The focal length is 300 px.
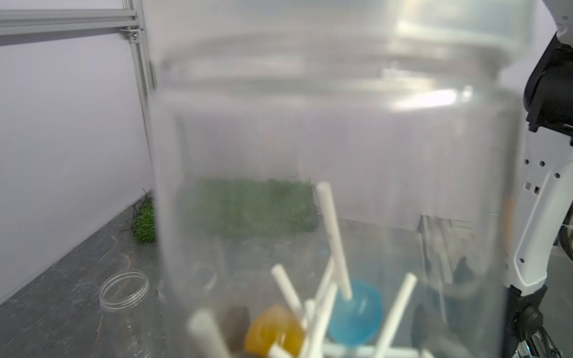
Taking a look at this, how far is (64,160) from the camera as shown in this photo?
64.6 centimetres

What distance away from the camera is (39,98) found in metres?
0.581

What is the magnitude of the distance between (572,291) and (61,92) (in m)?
1.032

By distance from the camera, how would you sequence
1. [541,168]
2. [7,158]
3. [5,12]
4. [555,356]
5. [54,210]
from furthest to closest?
1. [54,210]
2. [7,158]
3. [5,12]
4. [555,356]
5. [541,168]

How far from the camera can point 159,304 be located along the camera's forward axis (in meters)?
0.550

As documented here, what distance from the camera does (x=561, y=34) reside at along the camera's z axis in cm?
23.4

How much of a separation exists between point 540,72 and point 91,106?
776 millimetres

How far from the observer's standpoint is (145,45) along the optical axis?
2.501 feet

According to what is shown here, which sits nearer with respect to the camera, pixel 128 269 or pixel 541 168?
pixel 541 168

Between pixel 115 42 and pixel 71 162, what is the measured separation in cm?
26.0

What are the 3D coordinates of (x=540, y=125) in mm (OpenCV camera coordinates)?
(265, -52, 283)

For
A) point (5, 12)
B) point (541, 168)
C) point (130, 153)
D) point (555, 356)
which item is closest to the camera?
point (541, 168)

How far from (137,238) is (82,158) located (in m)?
0.189

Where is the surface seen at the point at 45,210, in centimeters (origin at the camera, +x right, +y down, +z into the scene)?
(-43.7, 5.1, 62.7)

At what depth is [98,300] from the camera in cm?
56.0

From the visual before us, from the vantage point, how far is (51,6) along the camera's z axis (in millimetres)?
564

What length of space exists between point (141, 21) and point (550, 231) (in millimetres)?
849

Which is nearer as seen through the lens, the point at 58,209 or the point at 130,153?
the point at 58,209

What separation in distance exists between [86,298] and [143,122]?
41.3 centimetres

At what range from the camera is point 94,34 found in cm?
65.2

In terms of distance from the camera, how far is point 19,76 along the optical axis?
547 millimetres

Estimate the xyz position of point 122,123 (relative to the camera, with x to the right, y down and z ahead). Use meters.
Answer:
(-0.378, -0.126, 0.761)

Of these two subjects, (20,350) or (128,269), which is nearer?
(20,350)
